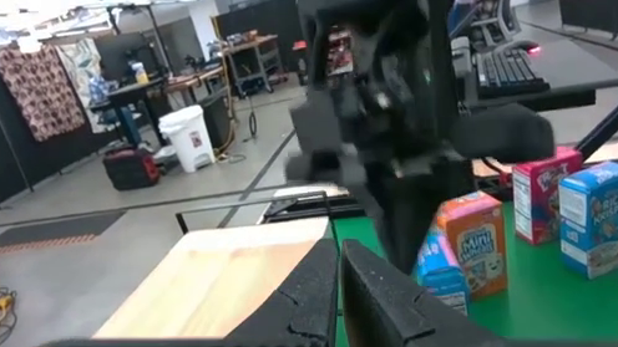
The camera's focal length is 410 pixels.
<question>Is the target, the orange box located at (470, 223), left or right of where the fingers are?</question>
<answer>Right</answer>
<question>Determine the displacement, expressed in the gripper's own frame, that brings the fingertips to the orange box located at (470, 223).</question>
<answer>Right 7.1 inches; down 5.5 inches; forward 12.6 inches</answer>
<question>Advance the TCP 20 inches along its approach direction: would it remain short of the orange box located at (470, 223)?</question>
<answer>No</answer>
